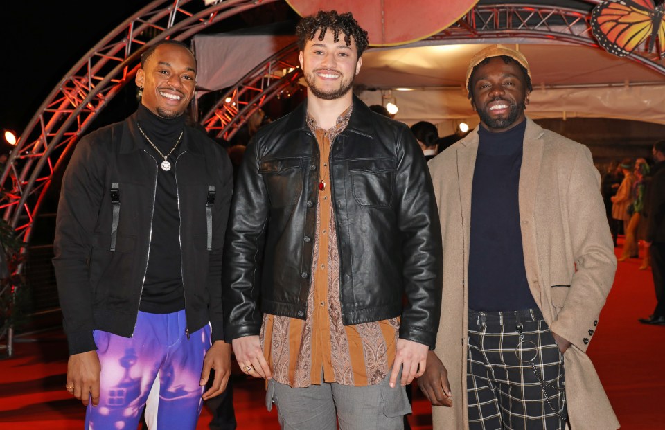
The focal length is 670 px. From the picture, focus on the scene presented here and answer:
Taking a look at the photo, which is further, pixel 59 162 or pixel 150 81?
pixel 59 162

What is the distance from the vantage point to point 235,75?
361 inches

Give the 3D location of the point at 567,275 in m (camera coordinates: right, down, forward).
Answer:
(0.94, 0.24, 2.69)

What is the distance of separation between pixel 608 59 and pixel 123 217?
28.9 feet

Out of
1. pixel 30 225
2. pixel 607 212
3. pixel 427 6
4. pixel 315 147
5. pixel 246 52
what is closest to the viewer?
pixel 315 147

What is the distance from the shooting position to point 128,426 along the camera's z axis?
2.58 metres

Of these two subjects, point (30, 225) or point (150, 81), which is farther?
point (30, 225)

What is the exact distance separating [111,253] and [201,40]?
695cm

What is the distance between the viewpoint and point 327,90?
243cm

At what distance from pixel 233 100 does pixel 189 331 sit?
343 inches

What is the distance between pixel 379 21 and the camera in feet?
17.9

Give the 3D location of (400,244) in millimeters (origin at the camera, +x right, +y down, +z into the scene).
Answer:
(249, 107, 2484)

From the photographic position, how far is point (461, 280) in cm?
273

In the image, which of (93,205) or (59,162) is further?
(59,162)

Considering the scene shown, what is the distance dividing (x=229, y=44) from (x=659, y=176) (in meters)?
5.86

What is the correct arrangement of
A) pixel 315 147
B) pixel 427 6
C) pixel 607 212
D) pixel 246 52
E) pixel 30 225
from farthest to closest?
pixel 607 212, pixel 246 52, pixel 30 225, pixel 427 6, pixel 315 147

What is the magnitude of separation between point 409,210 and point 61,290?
51.9 inches

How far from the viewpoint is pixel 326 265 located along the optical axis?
95.7 inches

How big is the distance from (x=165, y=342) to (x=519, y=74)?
1800 mm

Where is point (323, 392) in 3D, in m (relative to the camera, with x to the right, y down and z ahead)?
(-0.03, 0.65, 2.47)

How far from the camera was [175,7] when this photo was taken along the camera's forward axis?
7414mm

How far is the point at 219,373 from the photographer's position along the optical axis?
2.67m

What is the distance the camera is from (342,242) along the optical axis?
2400mm
